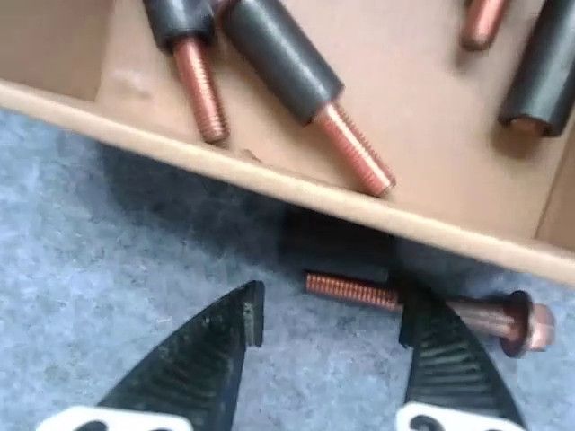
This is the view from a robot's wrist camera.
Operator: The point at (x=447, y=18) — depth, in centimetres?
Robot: About 12.1 cm.
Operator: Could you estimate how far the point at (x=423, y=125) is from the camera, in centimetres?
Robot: About 12.4 cm.
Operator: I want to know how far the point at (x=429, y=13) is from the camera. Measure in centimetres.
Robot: About 12.2 cm.
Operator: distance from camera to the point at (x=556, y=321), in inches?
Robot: About 5.0 in.
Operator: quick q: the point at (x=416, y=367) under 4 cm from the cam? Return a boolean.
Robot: False
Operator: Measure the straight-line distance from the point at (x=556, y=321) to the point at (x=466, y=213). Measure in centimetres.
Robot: About 4.5 cm.
